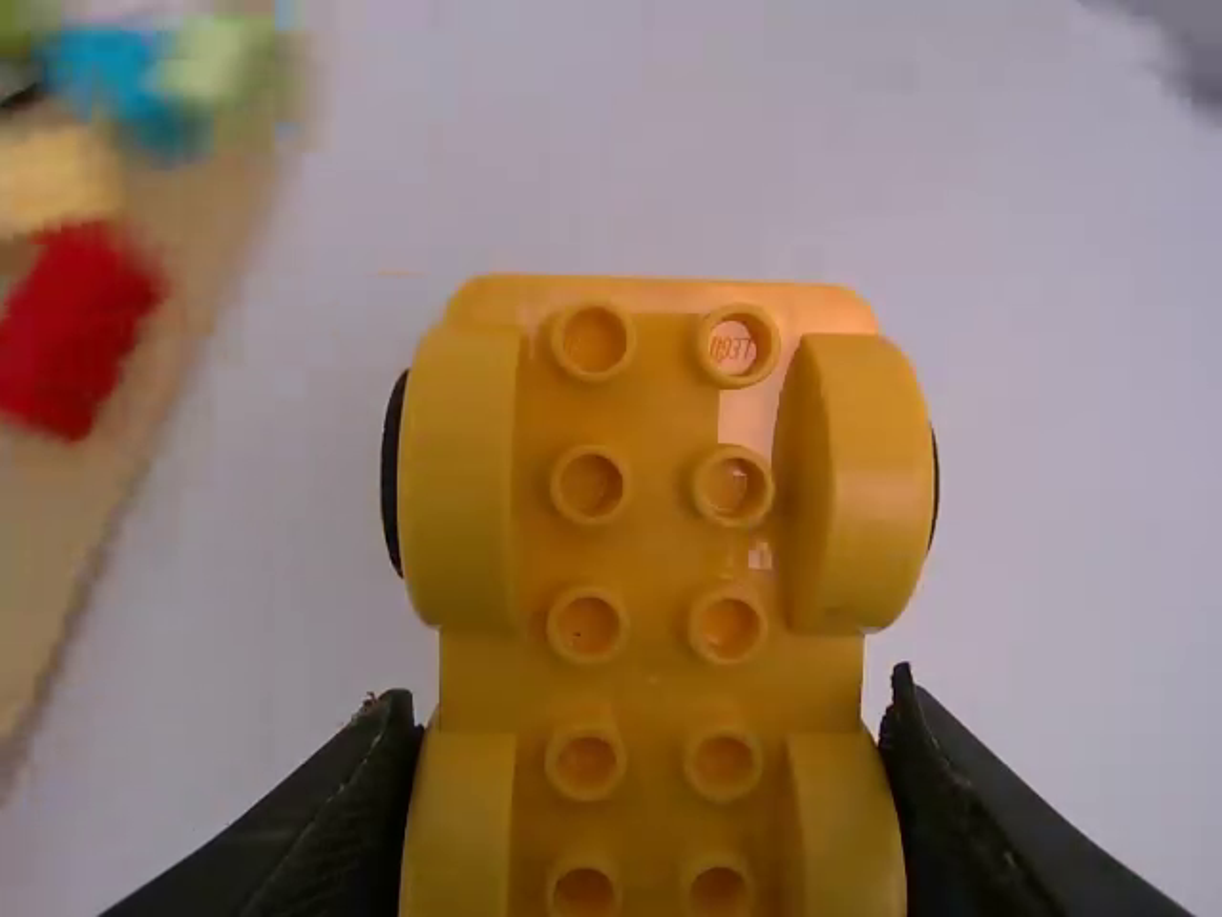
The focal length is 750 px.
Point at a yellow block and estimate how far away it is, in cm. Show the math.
Location: (604, 447)
Endpoints: (413, 597), (905, 597)
Size in pixels = 905 - 413 = 492 px
True size ~ 5.1 cm
Depth = focal length * true size / size in pixels = 750 * 5.1 / 492 = 7.8 cm
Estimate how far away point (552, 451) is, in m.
0.079
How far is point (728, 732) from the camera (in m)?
0.079
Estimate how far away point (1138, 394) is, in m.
0.307
